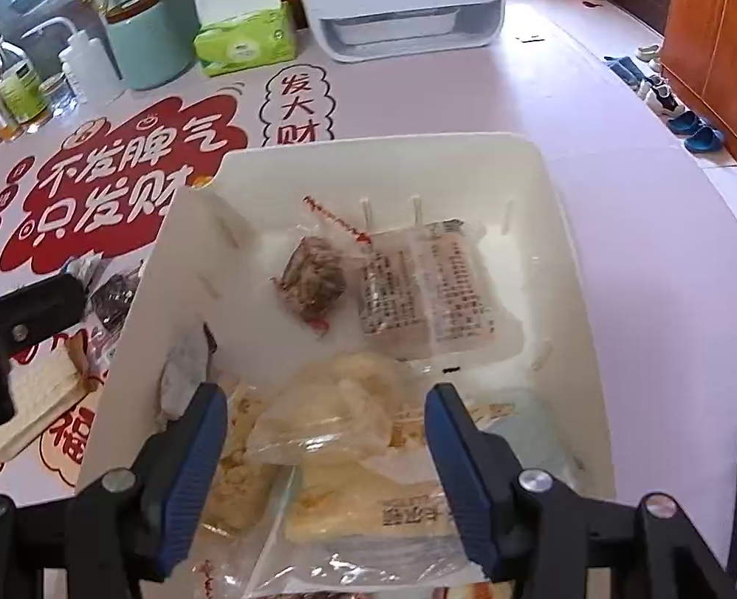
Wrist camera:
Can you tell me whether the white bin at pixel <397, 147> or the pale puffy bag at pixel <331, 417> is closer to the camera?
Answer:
The pale puffy bag.
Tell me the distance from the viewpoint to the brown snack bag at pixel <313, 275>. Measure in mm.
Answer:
292mm.
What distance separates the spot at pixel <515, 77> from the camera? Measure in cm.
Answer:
It's 46.4cm away.
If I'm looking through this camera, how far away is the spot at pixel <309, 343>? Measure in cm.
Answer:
It's 30.0cm away.
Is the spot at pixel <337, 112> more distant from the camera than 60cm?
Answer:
no
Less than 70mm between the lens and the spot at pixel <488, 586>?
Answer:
no
